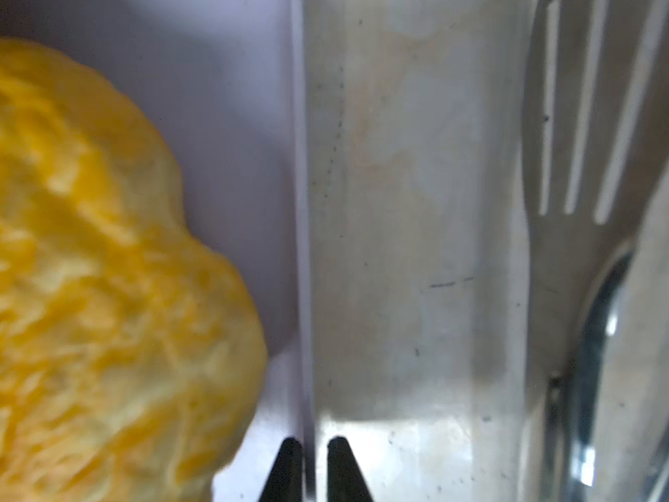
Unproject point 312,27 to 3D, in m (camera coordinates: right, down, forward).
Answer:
(-0.006, -0.054, 0.090)

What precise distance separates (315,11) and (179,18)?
0.04 metres

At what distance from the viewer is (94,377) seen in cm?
5.8

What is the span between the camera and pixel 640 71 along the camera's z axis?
93 millimetres

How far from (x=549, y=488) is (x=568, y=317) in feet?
0.17

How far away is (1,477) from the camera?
0.06 meters

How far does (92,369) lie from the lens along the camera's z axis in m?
0.06

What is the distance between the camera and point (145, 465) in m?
0.06

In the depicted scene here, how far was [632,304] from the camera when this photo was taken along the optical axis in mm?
102

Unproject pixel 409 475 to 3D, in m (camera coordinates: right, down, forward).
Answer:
(0.023, 0.066, 0.108)

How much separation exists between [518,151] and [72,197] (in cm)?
10.4

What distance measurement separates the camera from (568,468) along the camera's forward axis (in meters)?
0.11

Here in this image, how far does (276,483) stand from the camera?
0.240 feet

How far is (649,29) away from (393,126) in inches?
2.54

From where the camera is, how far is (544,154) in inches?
3.76

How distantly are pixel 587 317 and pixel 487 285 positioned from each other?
0.03m

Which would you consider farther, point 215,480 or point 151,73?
point 215,480

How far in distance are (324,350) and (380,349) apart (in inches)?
0.66

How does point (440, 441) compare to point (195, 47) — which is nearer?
point (195, 47)

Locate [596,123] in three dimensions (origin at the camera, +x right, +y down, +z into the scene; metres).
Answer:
(0.067, -0.030, 0.095)
